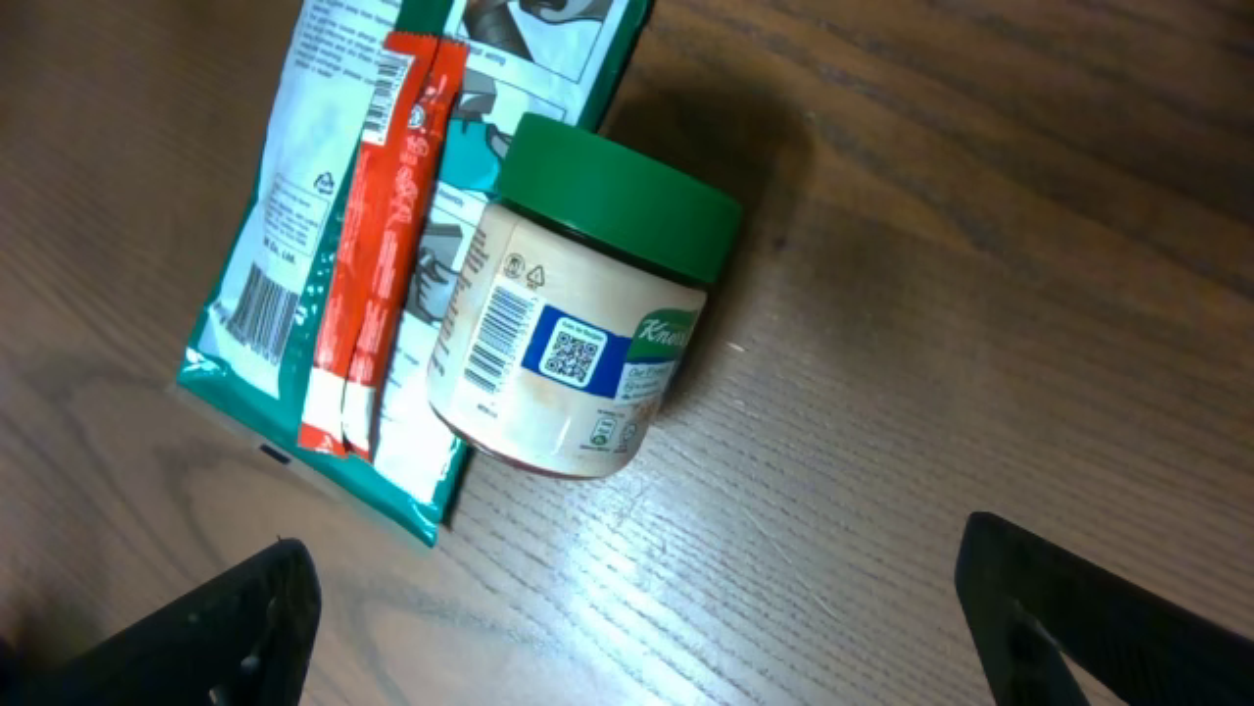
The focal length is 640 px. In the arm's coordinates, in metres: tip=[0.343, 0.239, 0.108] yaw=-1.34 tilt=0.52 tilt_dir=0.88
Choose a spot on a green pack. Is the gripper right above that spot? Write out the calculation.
Green pack: pixel (551, 46)
Spot straight below the gripper: (741, 453)
Error right in the image ~ -0.059 m
Error up in the image ~ 0.130 m
Image right, in the arm's axes = (cos(yaw), sin(yaw)) = (cos(-1.34), sin(-1.34)) = (0.229, -0.973)
Image up, in the arm's axes = (-sin(yaw), cos(yaw)) = (0.973, 0.229)
Move = error right * image right + error up * image up = -0.059 * (0.229, -0.973) + 0.130 * (0.973, 0.229) = (0.113, 0.087) m
New position = tip + move = (0.343, 0.239) + (0.113, 0.087) = (0.456, 0.326) m
Length of the move = sqrt(0.113**2 + 0.087**2) = 0.143 m
Lined up (within 0.02 m)? 0.143 >= 0.02, so no
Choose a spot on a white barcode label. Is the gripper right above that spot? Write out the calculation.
White barcode label: pixel (394, 61)
Spot straight below the gripper: (741, 453)
Error right in the image ~ -0.116 m
Error up in the image ~ 0.131 m
Image right, in the arm's axes = (cos(yaw), sin(yaw)) = (cos(-1.34), sin(-1.34)) = (0.229, -0.973)
Image up, in the arm's axes = (-sin(yaw), cos(yaw)) = (0.973, 0.229)
Move = error right * image right + error up * image up = -0.116 * (0.229, -0.973) + 0.131 * (0.973, 0.229) = (0.101, 0.143) m
New position = tip + move = (0.343, 0.239) + (0.101, 0.143) = (0.444, 0.382) m
Length of the move = sqrt(0.101**2 + 0.143**2) = 0.175 m
Lined up (within 0.02 m)? 0.175 >= 0.02, so no
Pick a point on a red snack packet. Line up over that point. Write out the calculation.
Red snack packet: pixel (428, 120)
Spot straight below the gripper: (741, 453)
Error right in the image ~ -0.103 m
Error up in the image ~ 0.109 m
Image right, in the arm's axes = (cos(yaw), sin(yaw)) = (cos(-1.34), sin(-1.34)) = (0.229, -0.973)
Image up, in the arm's axes = (-sin(yaw), cos(yaw)) = (0.973, 0.229)
Move = error right * image right + error up * image up = -0.103 * (0.229, -0.973) + 0.109 * (0.973, 0.229) = (0.082, 0.125) m
New position = tip + move = (0.343, 0.239) + (0.082, 0.125) = (0.425, 0.364) m
Length of the move = sqrt(0.082**2 + 0.125**2) = 0.149 m
Lined up to begin with (within 0.02 m)? 0.149 >= 0.02, so no
